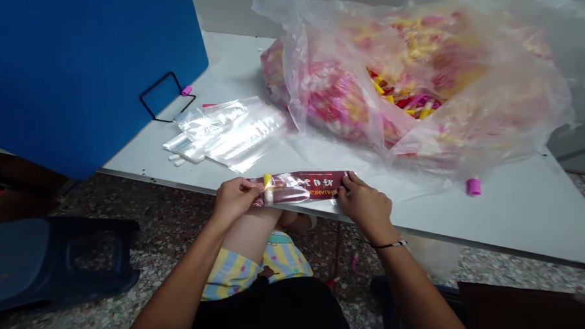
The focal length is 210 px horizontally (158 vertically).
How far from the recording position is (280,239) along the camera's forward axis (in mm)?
446

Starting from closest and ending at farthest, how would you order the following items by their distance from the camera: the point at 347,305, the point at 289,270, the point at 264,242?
the point at 289,270, the point at 264,242, the point at 347,305

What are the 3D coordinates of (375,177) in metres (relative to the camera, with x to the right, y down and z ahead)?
(0.171, 0.035, 0.461)

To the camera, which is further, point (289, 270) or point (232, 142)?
point (232, 142)

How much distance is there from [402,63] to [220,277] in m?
0.730

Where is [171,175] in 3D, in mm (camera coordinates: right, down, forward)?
(-248, 31, 389)

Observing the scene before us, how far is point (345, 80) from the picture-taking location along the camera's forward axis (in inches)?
17.62

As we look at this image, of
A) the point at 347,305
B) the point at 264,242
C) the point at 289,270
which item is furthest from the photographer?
the point at 347,305

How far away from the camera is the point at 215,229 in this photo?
0.270m

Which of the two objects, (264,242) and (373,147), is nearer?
(264,242)

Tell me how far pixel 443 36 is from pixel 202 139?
0.670 metres

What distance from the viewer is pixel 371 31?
565mm

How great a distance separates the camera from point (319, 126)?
50.5 centimetres

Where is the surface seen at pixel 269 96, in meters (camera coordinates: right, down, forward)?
(-0.068, -0.254, 0.581)

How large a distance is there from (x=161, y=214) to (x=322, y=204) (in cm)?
91.0

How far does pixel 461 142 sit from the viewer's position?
1.447 ft

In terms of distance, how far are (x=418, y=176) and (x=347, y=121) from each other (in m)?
0.208

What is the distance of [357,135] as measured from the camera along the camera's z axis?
505 millimetres

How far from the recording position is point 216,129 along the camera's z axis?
0.450m

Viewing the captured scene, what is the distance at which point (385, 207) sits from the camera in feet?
1.204

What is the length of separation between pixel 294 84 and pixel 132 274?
1.107 m

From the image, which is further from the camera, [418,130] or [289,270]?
[418,130]

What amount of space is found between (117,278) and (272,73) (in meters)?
1.101
